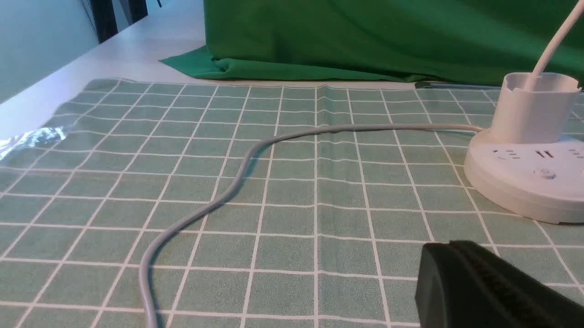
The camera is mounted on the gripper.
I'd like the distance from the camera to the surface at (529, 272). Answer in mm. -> 305 millimeters
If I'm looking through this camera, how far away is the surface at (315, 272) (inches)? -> 12.0 inches
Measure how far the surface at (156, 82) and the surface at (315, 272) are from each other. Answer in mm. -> 424 millimeters
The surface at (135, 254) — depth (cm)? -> 32.0 centimeters
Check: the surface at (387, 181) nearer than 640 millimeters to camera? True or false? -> True
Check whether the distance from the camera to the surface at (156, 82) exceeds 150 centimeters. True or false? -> False
